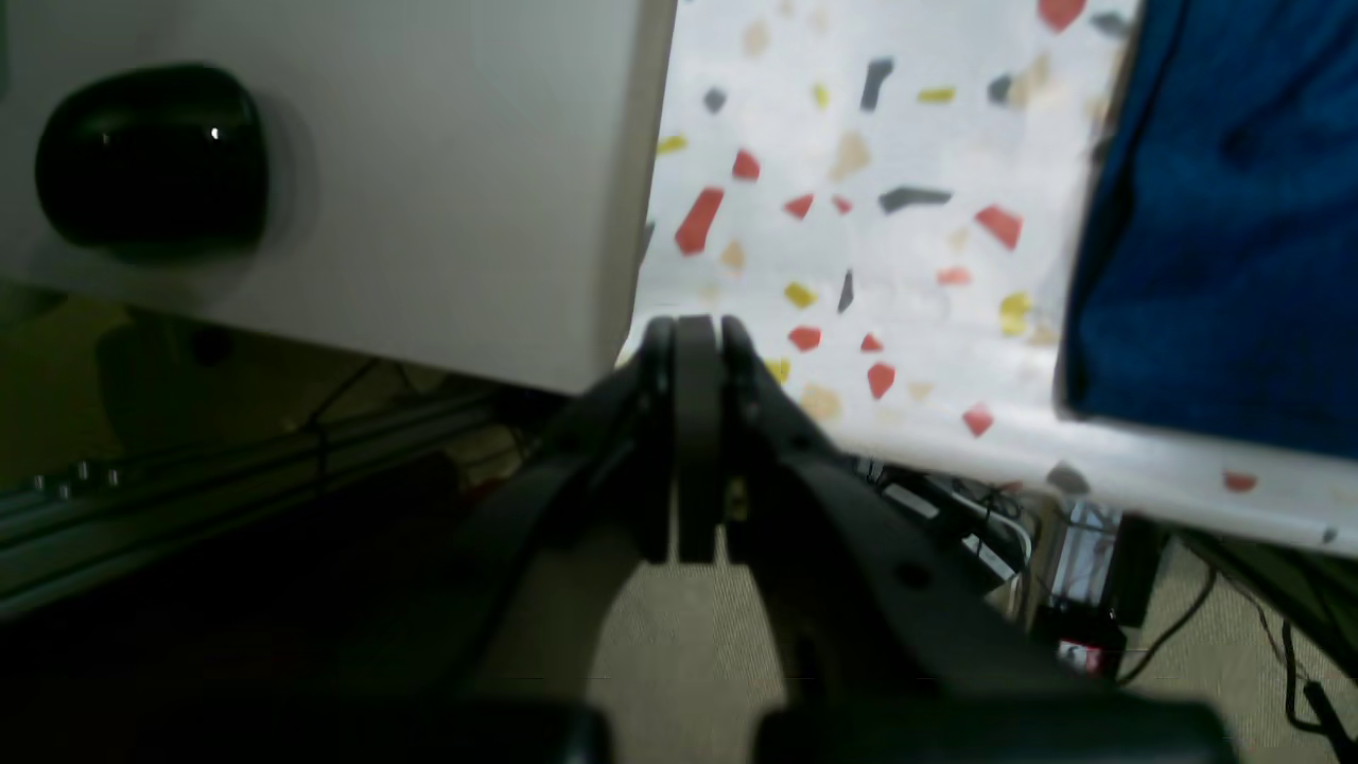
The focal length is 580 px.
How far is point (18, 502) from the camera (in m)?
0.331
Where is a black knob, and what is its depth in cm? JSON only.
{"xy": [148, 153], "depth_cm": 20.8}
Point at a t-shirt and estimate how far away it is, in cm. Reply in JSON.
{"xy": [1219, 211], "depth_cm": 14.9}
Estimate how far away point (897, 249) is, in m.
0.172
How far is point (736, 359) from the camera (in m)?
0.109
